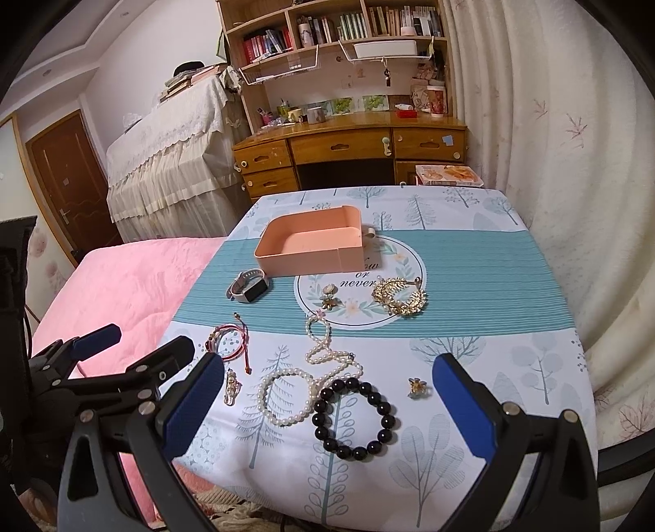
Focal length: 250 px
[request] What is the depth value of pixel (339, 82)? Measure in meters.
[reply] 1.20
[request] Tell me the distance from the viewpoint to pixel (331, 96). Measure in meters.
[reply] 1.29
[request] distance pixel (299, 309) and pixel (150, 219)
Measure in meters.
[reply] 1.82
[request] Find which of pixel (299, 309) and pixel (499, 367) lies farther from the camera.
[reply] pixel (299, 309)
[request] distance from camera to pixel (136, 235)? Measure in meters.
[reply] 1.69
[request] What depth would a depth sensor at the camera report for pixel (171, 117)? Measure in meters.
[reply] 1.12
[request] Say the depth of pixel (150, 219). Measure in meters.
[reply] 1.51
